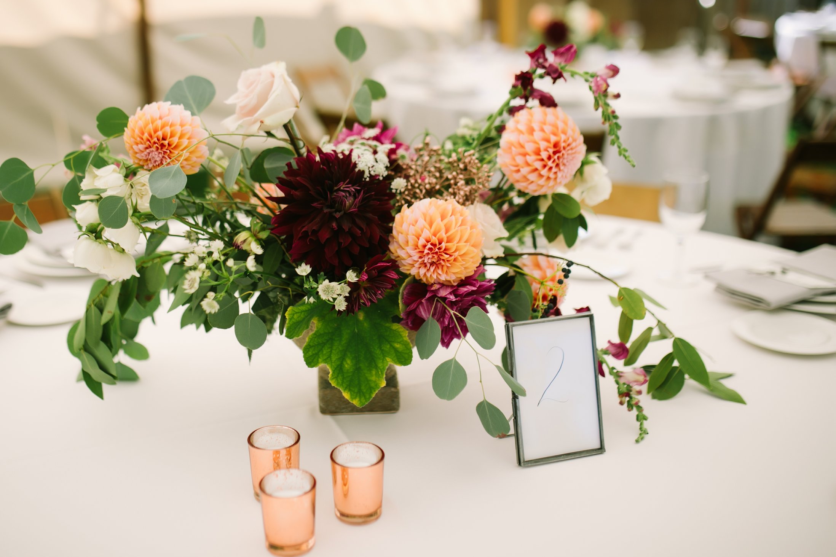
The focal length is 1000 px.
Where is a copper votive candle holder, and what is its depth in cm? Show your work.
Pixel: (357, 482)
Edges: (356, 442), (358, 522)
Size in pixels = √((358 - 356)² + (522 - 442)²) = 80 px
Real size ≈ 7.9 cm
Distance from the camera = focal length · real size / size in pixels = 1000 · 7.9 / 80 = 98.8 cm
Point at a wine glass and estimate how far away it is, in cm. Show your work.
Pixel: (683, 215)
Edges: (675, 285), (686, 172)
Size in pixels = √((686 - 675)² + (285 - 172)²) = 114 px
Real size ≈ 16.6 cm
Distance from the camera = focal length · real size / size in pixels = 1000 · 16.6 / 114 = 145.6 cm
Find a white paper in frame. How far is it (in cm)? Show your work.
Pixel: (555, 389)
Edges: (553, 318), (559, 459)
Size in pixels = √((559 - 553)² + (459 - 318)²) = 141 px
Real size ≈ 15.1 cm
Distance from the camera = focal length · real size / size in pixels = 1000 · 15.1 / 141 = 107.1 cm
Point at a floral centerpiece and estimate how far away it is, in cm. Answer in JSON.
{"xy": [343, 230], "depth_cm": 99.3}
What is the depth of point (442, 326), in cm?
103.1
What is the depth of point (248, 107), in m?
1.040
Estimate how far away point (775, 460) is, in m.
1.076
